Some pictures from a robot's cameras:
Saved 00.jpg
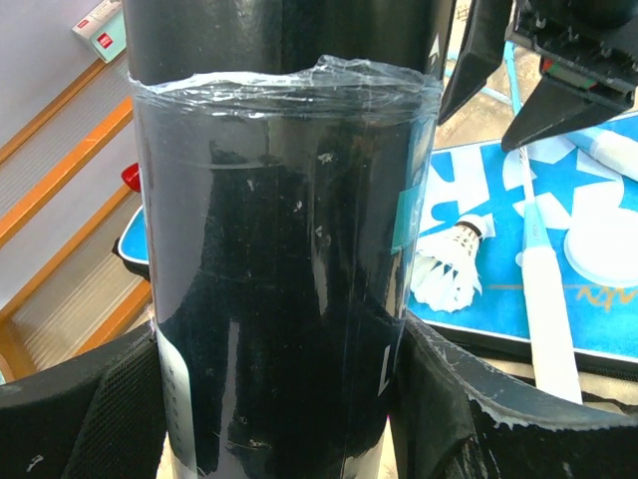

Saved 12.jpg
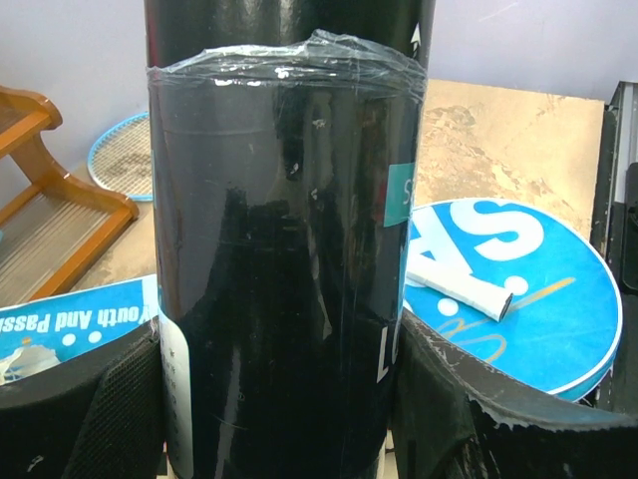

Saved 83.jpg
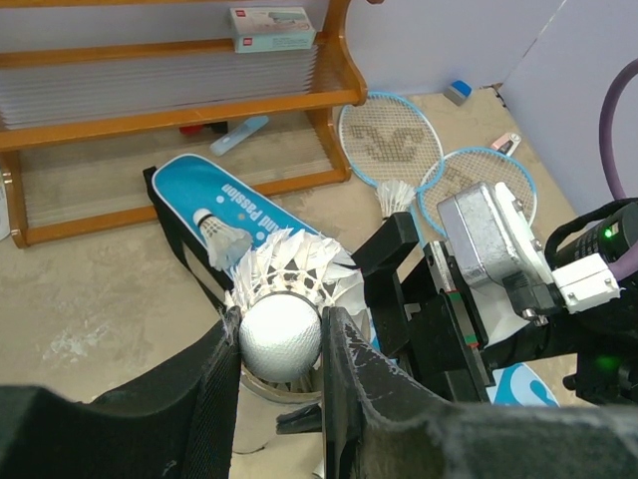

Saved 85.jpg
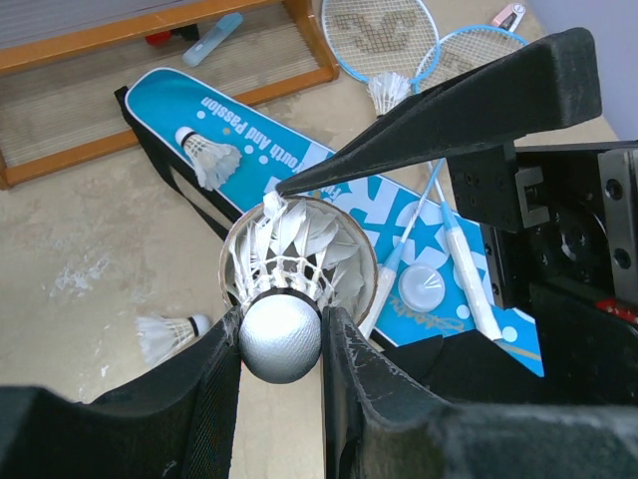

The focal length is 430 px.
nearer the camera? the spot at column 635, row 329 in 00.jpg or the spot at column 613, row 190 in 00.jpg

spot at column 635, row 329 in 00.jpg

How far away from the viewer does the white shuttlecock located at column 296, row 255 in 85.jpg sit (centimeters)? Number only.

16.3

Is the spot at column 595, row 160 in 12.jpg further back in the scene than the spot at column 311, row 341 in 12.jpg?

yep

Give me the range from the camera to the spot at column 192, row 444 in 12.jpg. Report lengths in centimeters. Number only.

10.2

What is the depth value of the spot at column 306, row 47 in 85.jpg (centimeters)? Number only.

69.7

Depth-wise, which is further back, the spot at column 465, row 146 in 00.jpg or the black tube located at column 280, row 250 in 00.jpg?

spot at column 465, row 146 in 00.jpg

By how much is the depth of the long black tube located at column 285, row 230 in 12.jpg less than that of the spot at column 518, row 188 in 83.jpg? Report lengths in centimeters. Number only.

71.8

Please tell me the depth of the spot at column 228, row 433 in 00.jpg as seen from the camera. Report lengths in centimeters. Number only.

9.8

